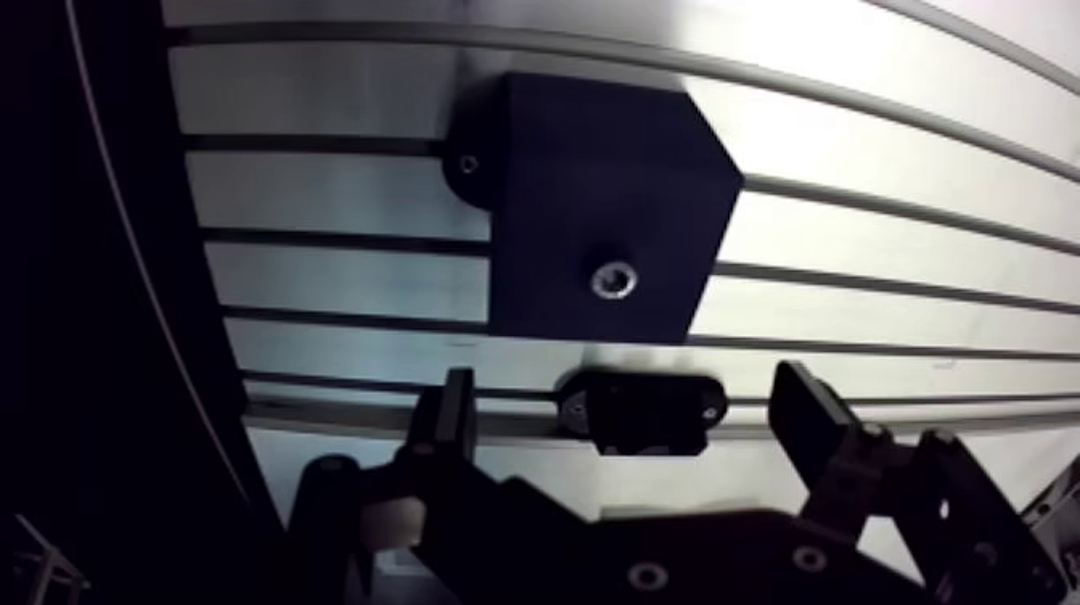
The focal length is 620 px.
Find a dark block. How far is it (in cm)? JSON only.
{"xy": [605, 177], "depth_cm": 18.1}
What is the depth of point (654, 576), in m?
0.080
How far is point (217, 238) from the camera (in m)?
0.274
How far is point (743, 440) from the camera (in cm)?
38.0
